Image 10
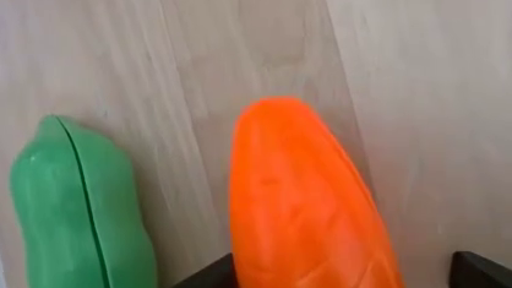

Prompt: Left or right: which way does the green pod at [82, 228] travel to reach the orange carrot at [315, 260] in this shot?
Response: right

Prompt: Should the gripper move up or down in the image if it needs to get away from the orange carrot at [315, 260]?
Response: down

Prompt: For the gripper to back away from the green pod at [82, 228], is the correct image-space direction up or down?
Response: down

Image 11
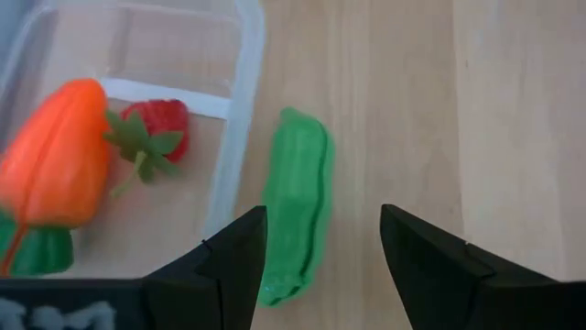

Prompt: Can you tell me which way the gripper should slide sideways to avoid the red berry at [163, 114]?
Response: right

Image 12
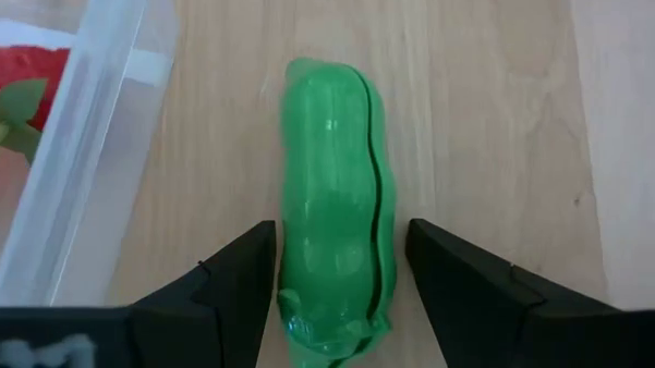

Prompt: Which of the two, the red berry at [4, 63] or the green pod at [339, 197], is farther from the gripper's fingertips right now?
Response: red berry

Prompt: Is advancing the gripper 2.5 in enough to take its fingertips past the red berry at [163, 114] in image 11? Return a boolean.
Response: true

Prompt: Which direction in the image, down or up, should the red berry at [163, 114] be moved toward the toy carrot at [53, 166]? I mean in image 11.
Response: down

